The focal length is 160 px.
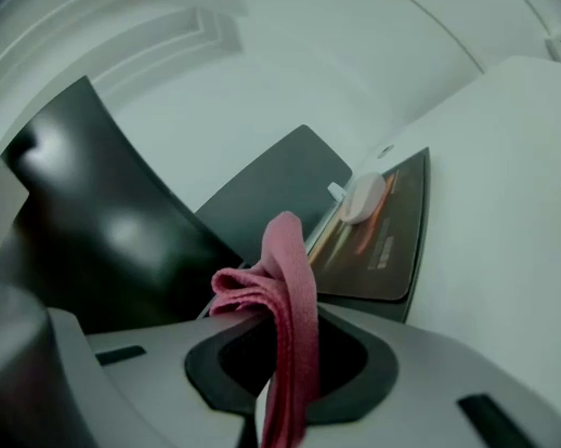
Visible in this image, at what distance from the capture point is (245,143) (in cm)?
49.3

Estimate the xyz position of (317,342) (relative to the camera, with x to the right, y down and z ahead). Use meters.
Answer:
(0.020, 0.068, 0.080)

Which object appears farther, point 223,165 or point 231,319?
point 223,165

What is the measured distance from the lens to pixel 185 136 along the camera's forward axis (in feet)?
1.475

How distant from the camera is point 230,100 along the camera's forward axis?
51.0cm

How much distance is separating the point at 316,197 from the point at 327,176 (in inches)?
3.30

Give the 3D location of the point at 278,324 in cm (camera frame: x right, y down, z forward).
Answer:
(-0.2, 5.6, 8.3)

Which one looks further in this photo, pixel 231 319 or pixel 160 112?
pixel 160 112

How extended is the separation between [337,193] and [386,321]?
407 mm

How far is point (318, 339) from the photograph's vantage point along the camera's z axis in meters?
0.080

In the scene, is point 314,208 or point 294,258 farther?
point 314,208

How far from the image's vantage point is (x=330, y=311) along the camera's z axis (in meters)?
0.086

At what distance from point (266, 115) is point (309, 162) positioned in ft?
0.887

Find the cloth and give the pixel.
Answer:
(287, 286)

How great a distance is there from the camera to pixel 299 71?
59.9 centimetres

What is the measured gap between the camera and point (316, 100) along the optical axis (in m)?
0.625

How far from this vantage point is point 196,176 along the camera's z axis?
45.6 cm

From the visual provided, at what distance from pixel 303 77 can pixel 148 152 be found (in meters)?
0.713

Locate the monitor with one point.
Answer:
(94, 223)
